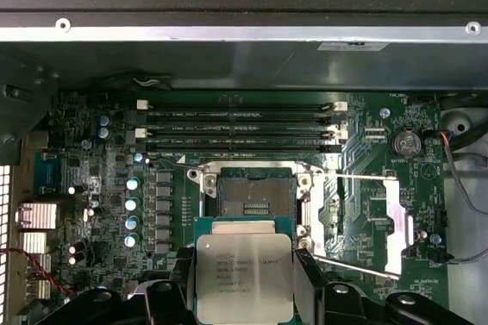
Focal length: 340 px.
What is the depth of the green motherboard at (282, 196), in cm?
25.4
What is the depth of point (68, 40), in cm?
11.4
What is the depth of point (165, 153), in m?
0.258
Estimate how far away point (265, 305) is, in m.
0.148
